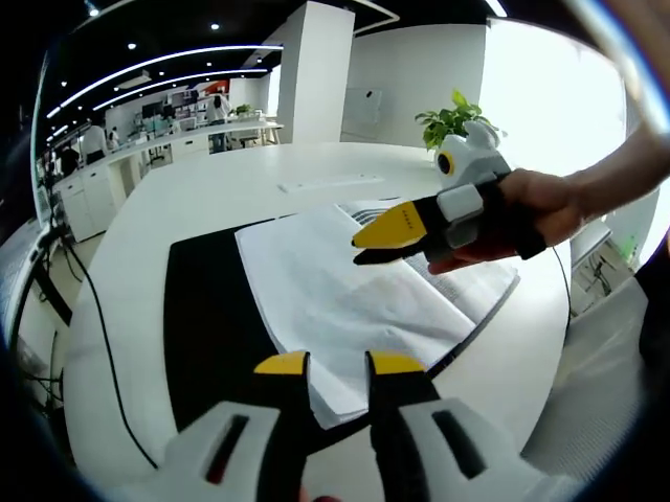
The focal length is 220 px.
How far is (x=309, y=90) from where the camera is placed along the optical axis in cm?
221.2

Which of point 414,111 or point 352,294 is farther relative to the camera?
point 414,111

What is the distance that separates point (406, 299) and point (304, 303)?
0.11 metres

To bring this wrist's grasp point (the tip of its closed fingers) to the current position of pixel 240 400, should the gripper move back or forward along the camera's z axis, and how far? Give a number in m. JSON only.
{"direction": "back", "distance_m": 0.054}

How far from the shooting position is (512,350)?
0.18m

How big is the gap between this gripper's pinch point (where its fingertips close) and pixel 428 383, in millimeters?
54

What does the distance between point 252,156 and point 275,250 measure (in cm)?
62.0

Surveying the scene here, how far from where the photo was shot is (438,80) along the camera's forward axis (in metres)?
1.89

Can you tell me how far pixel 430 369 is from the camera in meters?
0.17

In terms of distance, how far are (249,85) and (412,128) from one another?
5429 millimetres

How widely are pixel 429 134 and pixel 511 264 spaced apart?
705 millimetres

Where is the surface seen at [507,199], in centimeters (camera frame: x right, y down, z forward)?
(14.4, -4.4, 14.3)

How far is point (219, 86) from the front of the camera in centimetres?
434.2

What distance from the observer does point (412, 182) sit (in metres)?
0.62

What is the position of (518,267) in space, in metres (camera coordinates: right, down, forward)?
(0.347, 0.031, 0.317)

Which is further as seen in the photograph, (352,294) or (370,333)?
(352,294)

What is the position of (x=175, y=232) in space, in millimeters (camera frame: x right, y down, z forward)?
(-280, -32, 305)

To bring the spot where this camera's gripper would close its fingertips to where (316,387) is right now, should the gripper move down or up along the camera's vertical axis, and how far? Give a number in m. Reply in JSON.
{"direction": "down", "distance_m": 0.050}

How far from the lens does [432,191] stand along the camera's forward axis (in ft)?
1.89

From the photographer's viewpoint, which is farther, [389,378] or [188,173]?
[188,173]

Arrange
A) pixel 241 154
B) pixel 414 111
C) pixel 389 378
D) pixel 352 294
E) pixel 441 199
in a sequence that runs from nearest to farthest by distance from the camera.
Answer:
pixel 389 378
pixel 441 199
pixel 352 294
pixel 241 154
pixel 414 111

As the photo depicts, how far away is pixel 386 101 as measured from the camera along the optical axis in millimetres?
2556

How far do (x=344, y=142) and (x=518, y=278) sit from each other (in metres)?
1.07

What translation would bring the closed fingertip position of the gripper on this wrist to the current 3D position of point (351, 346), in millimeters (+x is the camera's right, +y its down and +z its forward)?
(9, 27, 69)

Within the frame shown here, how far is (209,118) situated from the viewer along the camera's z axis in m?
3.22

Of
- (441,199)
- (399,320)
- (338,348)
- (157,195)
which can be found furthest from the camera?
(157,195)

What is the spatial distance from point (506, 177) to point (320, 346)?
227 millimetres
